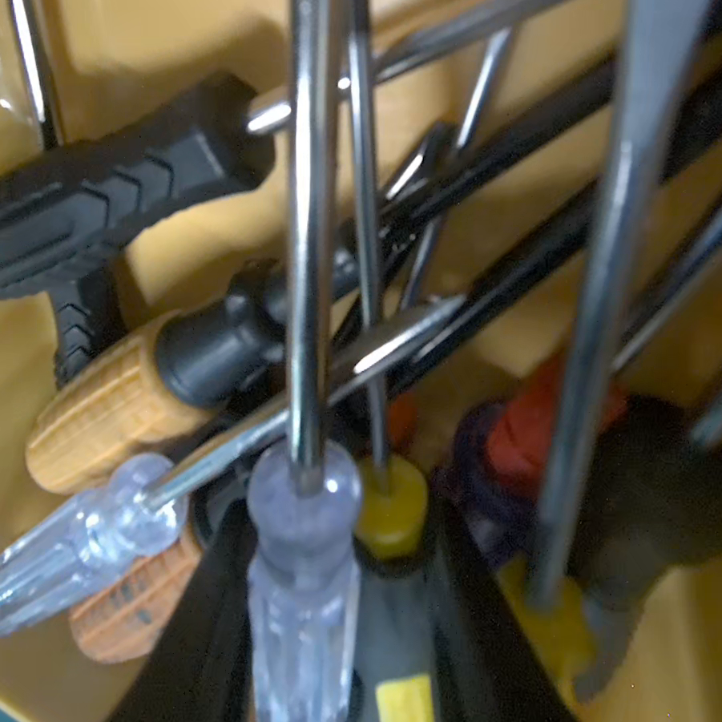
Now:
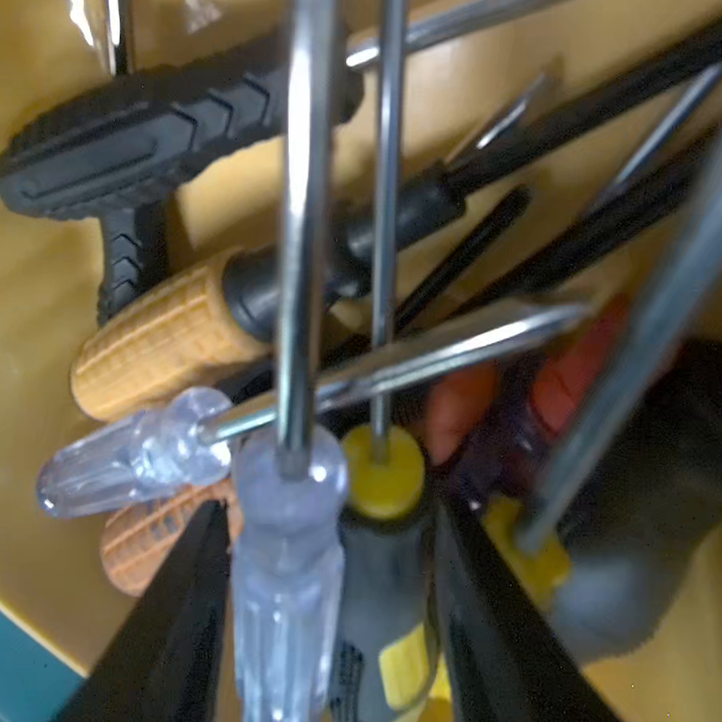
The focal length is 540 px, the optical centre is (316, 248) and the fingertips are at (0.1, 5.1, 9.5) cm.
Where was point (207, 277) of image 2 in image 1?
[141, 347]
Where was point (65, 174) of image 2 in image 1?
out of view
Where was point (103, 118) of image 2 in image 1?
[21, 200]
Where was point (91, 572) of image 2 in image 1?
[65, 647]
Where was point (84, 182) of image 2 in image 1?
[12, 264]
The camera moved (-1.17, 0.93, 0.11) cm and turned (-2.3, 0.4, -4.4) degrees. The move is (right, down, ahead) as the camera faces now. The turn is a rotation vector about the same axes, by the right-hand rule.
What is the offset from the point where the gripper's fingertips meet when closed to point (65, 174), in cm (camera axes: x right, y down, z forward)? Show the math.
Match in image 1: out of view, so can't triangulate
Depth ≈ 9.7 cm
Right of the camera = (x - centre x) · depth / focal length = (65 - 316) · 9.7 / 540 = -4.5 cm
Down from the camera = (y - centre y) · depth / focal length = (174 - 248) · 9.7 / 540 = -1.3 cm
From the fingertips = (right, down, depth) - fingertips = (-4.5, -1.3, 9.7) - (0.1, 5.1, 9.5) = (-4.6, -6.4, 0.2) cm
Would the fingertips close on that exact spot? no
